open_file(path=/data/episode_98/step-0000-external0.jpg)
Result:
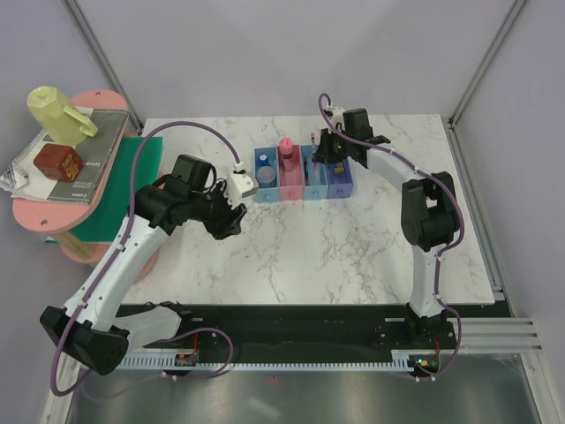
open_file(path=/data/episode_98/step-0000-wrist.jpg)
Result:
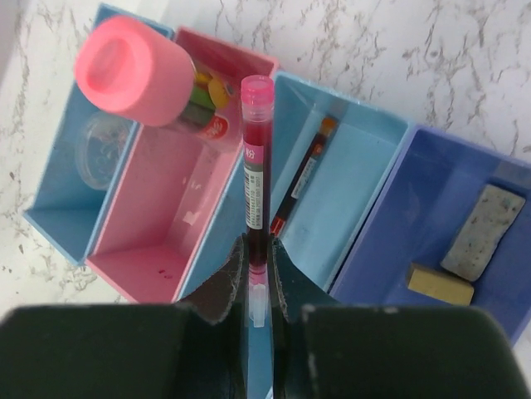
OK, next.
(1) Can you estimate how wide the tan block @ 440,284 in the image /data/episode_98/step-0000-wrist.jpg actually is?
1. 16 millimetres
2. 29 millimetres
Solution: 1.
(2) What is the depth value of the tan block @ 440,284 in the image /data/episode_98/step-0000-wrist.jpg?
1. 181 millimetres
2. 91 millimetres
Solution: 1.
